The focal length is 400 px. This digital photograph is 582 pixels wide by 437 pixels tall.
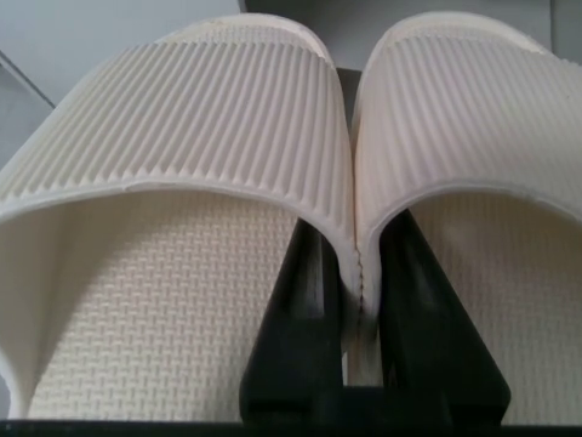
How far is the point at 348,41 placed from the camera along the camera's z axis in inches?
17.00

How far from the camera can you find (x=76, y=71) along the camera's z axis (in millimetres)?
428

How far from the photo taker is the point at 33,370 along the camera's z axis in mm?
121

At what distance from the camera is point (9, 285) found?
11.9 cm

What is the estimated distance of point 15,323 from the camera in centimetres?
12.1

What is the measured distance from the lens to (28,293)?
127mm

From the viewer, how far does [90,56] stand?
0.401 m
